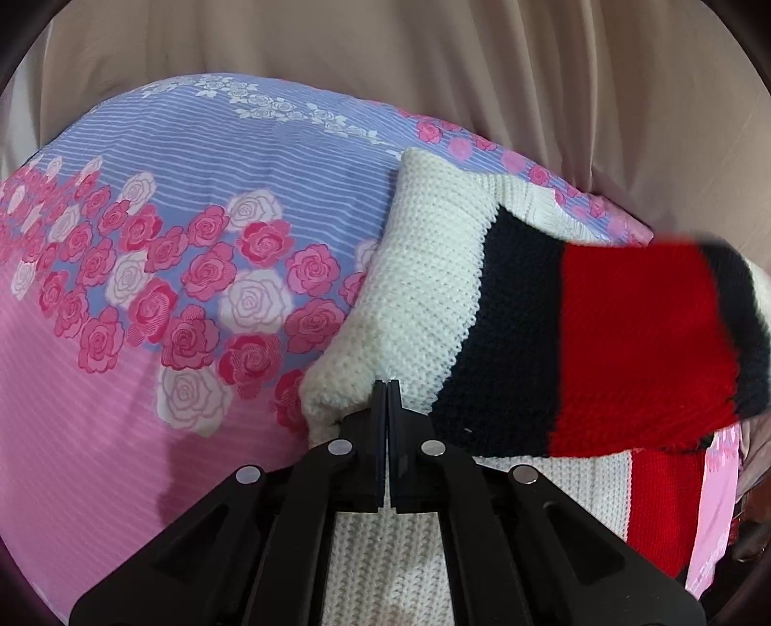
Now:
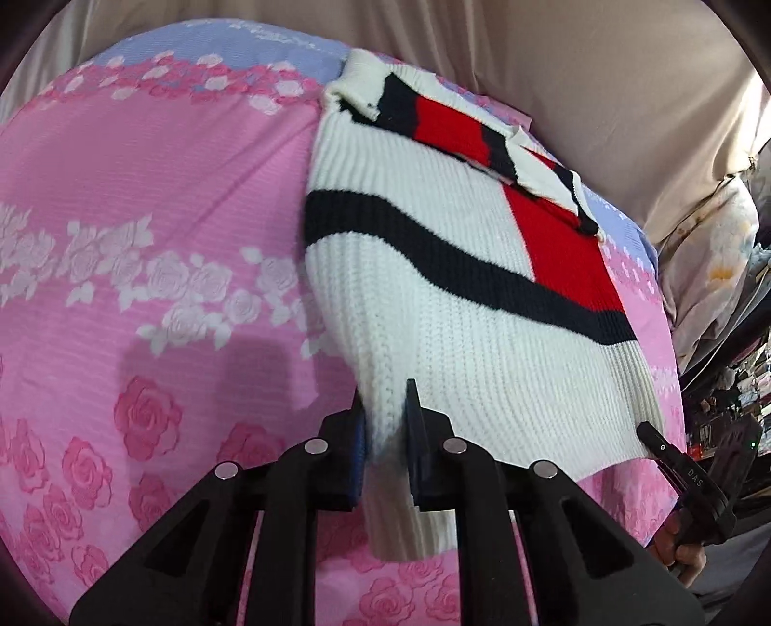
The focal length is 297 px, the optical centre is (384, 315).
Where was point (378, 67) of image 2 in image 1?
[464, 197]
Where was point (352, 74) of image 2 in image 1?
[403, 251]
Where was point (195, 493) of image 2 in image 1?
on the gripper
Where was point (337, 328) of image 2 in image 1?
moved
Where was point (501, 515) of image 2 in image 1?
on the gripper
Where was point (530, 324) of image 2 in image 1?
out of view
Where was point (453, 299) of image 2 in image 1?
out of view
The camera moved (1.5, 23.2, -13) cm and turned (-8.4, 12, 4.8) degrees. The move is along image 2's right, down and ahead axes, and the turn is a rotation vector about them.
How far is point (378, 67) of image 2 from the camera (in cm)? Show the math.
Same point in image 1: (464, 197)
Lens distortion: too large to triangulate
Estimated depth ≈ 29.2 cm
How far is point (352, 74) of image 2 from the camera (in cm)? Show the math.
Same point in image 1: (403, 251)
Lens distortion: too large to triangulate
Estimated depth ≈ 26.0 cm
